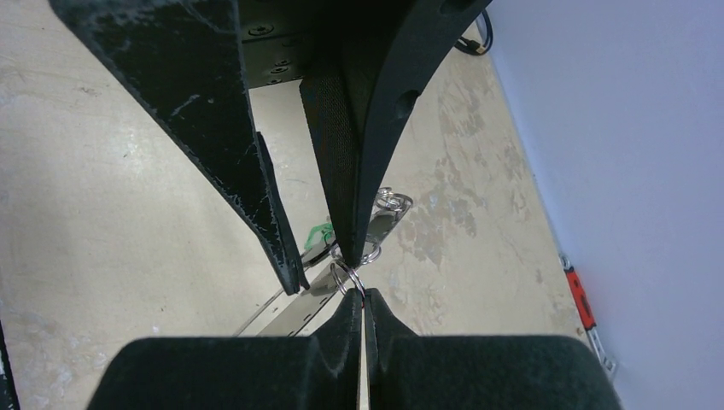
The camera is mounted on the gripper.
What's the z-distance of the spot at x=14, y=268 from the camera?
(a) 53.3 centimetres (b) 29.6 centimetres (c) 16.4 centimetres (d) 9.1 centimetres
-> (b)
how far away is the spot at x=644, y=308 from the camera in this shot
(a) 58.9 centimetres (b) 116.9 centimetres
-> (a)
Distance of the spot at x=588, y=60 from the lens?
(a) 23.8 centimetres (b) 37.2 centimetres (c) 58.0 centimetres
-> (c)
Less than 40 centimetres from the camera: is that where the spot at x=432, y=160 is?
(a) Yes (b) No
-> (b)
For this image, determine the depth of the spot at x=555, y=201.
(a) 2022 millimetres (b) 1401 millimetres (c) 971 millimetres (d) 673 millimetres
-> (d)
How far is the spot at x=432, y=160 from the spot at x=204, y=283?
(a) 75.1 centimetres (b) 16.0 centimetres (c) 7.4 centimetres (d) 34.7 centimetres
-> (d)
